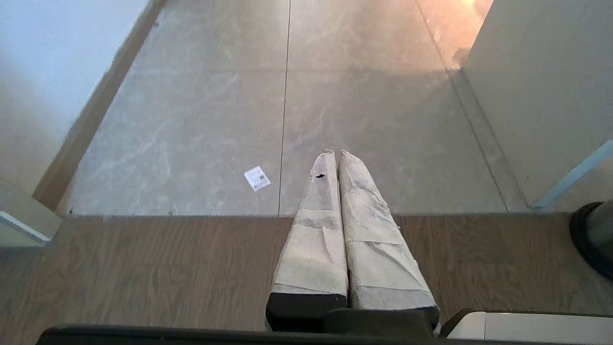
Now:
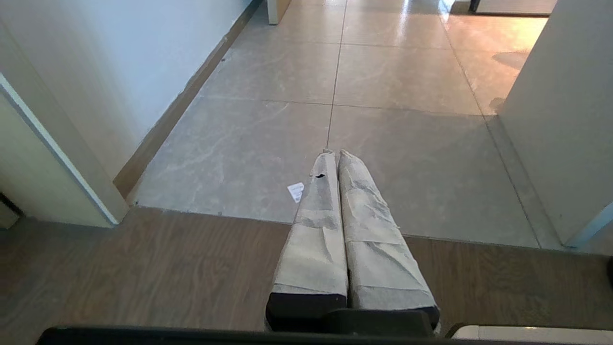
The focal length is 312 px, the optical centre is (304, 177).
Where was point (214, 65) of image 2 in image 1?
[146, 32]
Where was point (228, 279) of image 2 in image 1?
[187, 288]
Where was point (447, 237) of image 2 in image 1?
[416, 212]
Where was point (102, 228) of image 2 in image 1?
[31, 247]
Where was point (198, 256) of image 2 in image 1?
[150, 266]
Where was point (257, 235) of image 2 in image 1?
[215, 233]
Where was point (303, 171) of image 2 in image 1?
[260, 154]
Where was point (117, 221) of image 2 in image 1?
[48, 238]
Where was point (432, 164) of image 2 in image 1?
[398, 131]
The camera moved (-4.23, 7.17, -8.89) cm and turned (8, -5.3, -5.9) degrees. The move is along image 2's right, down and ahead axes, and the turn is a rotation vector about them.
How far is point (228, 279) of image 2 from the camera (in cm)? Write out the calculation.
Match in image 1: (187, 288)
Lens distortion: small
Corrected for the turn = (187, 288) rotated by (-8, 5.3, 5.9) degrees = (200, 323)
Parallax in y = 323 - 279 = 44 px
Pixels from centre = 323 - 177 = 146 px
Depth = (focal length × move down - pixels from centre × move ahead) / parallax = (312 × 7.17 - 146 × (-8.89)) / 44 = (2237.04 - (-1297.94)) / 44 = 3534.98 / 44 = 80.3 cm
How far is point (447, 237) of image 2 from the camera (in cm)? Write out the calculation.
Match in image 1: (416, 212)
Lens distortion: small
Corrected for the turn = (416, 212) rotated by (-8, 5.3, 5.9) degrees = (447, 273)
Parallax in y = 273 - 237 = 36 px
Pixels from centre = 273 - 177 = 96 px
Depth = (focal length × move down - pixels from centre × move ahead) / parallax = (312 × 7.17 - 96 × (-8.89)) / 36 = (2237.04 - (-853.44)) / 36 = 3090.48 / 36 = 85.8 cm
